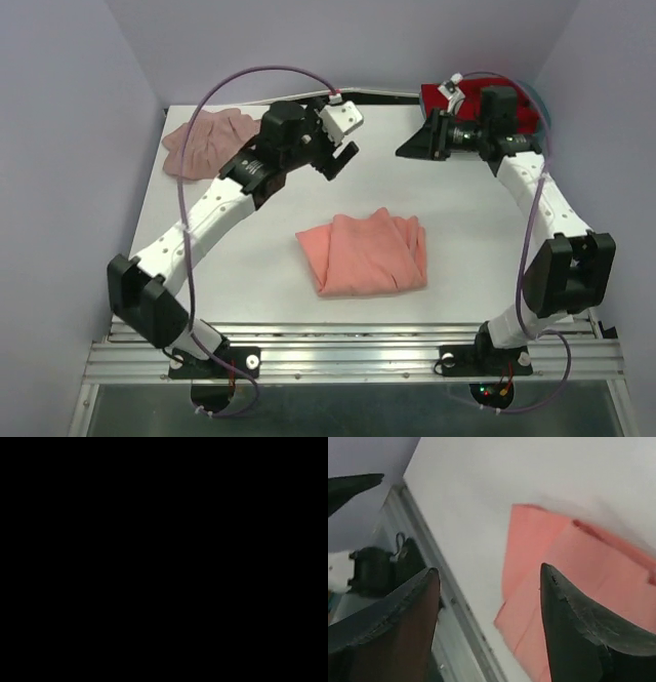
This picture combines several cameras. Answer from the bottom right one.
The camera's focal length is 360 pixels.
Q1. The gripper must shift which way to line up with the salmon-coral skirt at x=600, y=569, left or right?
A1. Right.

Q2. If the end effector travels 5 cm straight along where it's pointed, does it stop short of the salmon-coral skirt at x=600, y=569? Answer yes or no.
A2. Yes.

